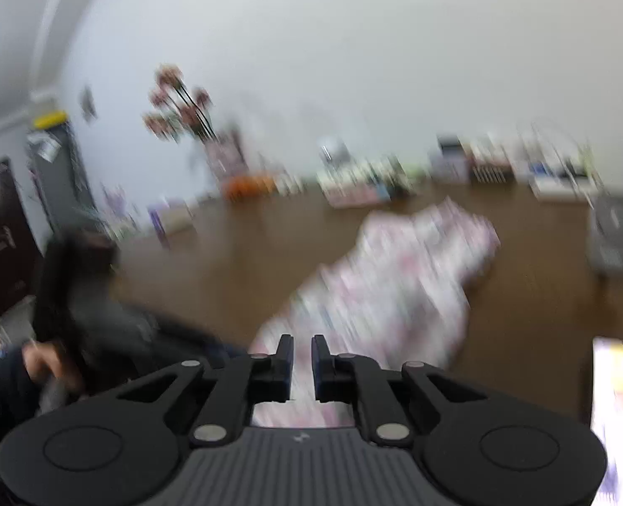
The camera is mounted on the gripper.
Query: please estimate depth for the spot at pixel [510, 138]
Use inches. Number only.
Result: 25.0
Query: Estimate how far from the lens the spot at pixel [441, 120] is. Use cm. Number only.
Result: 73.3
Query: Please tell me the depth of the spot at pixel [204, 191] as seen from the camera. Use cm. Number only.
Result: 147.6
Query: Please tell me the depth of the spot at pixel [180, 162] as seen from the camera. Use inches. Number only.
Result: 59.2
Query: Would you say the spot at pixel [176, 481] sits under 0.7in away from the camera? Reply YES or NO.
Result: NO.
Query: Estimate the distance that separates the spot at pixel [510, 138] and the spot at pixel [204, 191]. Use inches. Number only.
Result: 52.7
